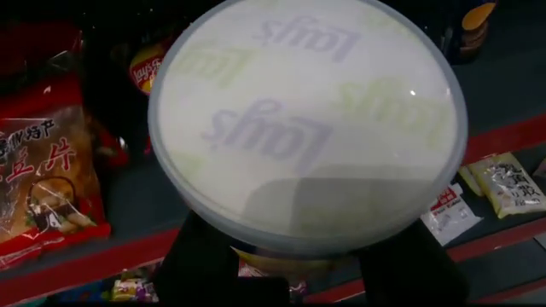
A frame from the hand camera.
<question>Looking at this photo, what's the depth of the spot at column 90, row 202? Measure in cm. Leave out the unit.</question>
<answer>40.4</answer>
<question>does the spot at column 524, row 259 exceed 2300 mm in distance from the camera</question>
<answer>No</answer>
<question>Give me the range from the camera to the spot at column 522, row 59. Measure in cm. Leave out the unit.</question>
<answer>46.2</answer>
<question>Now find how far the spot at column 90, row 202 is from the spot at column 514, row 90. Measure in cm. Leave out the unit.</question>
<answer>65.0</answer>
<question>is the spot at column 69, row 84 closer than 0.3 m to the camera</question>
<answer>No</answer>
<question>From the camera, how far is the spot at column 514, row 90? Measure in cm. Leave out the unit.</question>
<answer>41.3</answer>
